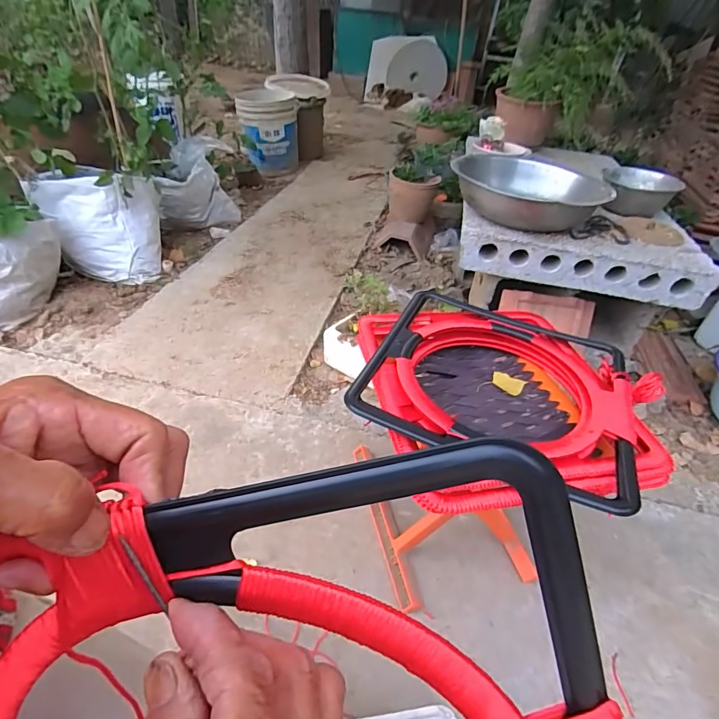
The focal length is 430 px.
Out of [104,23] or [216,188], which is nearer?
[104,23]

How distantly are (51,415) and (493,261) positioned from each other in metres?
0.856

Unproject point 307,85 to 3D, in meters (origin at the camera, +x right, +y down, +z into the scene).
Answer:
(-0.302, -1.586, 2.505)

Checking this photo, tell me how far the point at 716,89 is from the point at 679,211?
63.2 cm

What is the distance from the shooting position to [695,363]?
137.1 cm

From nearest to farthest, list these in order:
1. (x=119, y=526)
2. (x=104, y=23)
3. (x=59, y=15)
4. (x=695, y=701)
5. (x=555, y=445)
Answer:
(x=119, y=526) < (x=555, y=445) < (x=695, y=701) < (x=104, y=23) < (x=59, y=15)

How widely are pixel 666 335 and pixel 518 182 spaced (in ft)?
2.967

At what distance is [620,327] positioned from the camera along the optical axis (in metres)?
1.024

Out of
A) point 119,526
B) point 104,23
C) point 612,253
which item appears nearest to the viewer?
point 119,526

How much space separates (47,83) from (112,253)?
481 millimetres

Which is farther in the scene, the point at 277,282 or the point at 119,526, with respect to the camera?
the point at 277,282

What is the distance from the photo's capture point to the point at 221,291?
4.582 ft

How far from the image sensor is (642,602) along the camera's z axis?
0.740m

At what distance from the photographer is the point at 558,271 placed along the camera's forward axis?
87.5cm

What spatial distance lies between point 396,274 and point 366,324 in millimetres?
985

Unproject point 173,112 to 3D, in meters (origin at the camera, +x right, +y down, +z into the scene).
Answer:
(-1.048, -1.389, 2.434)

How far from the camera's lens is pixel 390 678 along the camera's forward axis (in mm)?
625

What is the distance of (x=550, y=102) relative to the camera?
4.232ft

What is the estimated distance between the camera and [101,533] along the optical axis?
16.1 cm

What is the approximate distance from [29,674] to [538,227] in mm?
917

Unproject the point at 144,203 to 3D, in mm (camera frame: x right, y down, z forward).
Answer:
(-695, -503, 1397)

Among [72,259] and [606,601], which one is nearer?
[606,601]

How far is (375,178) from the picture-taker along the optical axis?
93.52 inches
